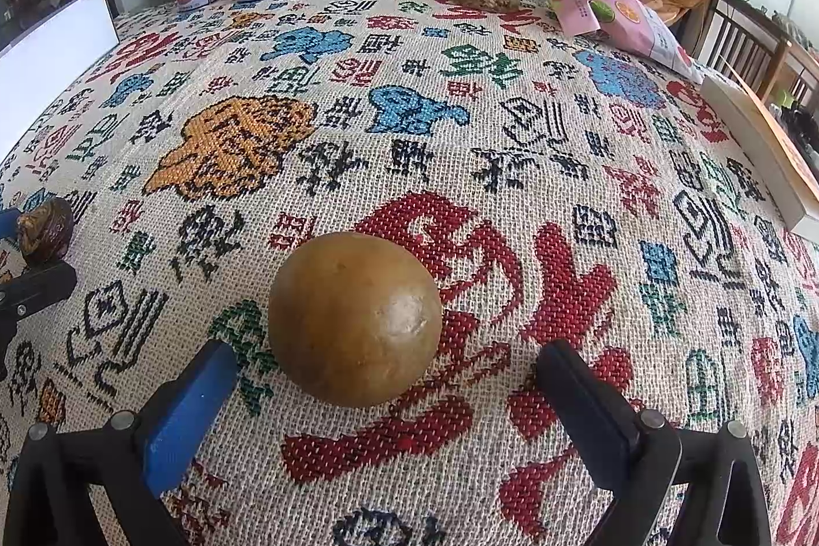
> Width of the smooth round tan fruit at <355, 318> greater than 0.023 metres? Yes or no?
yes
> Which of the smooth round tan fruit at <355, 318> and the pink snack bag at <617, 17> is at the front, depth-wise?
the smooth round tan fruit
